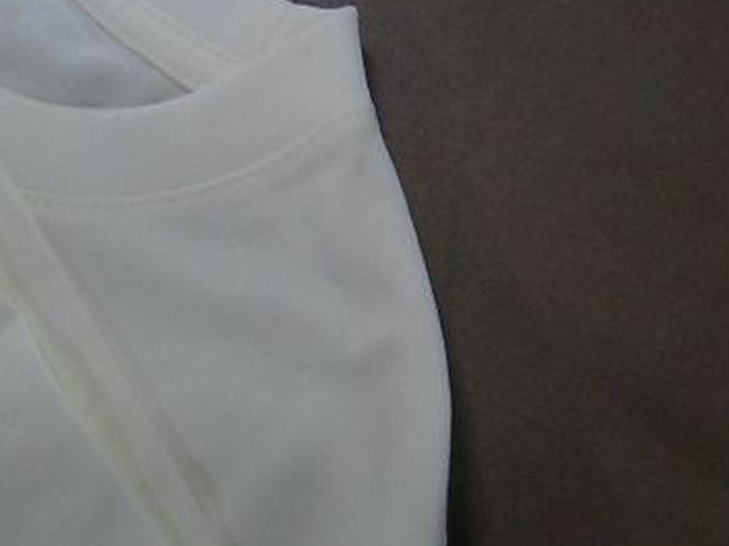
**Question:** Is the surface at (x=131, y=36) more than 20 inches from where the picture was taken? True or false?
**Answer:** false

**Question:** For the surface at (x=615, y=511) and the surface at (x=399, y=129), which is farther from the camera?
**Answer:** the surface at (x=399, y=129)

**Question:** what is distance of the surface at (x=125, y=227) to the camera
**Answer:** around 7.9 inches

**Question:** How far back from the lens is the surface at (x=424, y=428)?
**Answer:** around 7.0 inches

